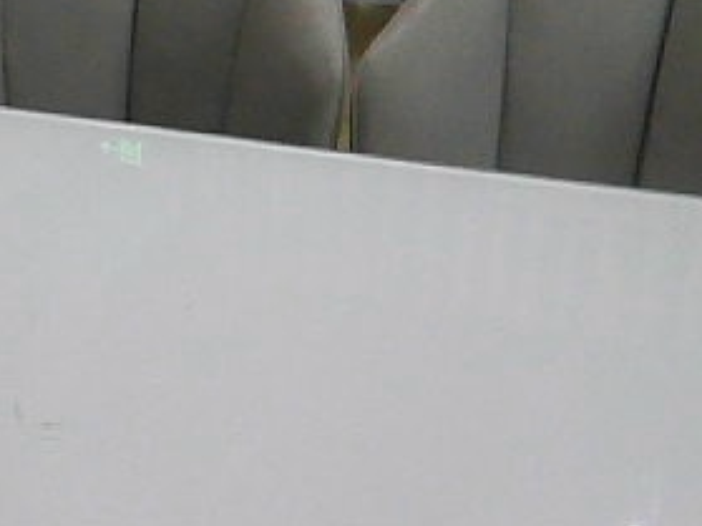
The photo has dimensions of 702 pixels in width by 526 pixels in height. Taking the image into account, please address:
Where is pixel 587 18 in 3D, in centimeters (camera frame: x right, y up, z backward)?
(20.1, 20.9, -110.7)

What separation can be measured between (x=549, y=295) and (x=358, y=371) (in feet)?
0.47

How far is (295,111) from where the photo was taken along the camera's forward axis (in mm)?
1095

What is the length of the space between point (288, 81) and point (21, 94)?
0.987 ft

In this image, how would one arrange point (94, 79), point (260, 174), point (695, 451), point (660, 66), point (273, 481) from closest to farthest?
1. point (273, 481)
2. point (695, 451)
3. point (260, 174)
4. point (660, 66)
5. point (94, 79)

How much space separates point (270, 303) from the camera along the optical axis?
2.274 feet

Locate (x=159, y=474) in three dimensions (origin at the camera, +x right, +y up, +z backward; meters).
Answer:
(-0.085, -0.094, -0.543)

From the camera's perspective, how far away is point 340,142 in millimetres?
1096

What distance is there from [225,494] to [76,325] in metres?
0.17

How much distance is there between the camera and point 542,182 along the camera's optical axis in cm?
86.8

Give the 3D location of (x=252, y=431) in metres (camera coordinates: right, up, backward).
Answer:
(-0.046, -0.079, -0.579)

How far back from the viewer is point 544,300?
712 mm

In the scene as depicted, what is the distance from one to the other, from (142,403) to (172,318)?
0.290 feet

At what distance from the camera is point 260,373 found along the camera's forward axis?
0.63 meters

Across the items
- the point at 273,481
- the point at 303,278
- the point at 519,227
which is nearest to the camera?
the point at 273,481

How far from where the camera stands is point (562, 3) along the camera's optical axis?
1106mm

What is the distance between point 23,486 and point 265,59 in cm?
66.1

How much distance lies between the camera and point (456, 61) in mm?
1094

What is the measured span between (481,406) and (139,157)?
37.6 cm

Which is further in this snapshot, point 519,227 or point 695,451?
point 519,227

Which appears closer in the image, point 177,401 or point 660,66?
point 177,401

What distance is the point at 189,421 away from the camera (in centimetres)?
58.2

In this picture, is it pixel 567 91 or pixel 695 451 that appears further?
pixel 567 91
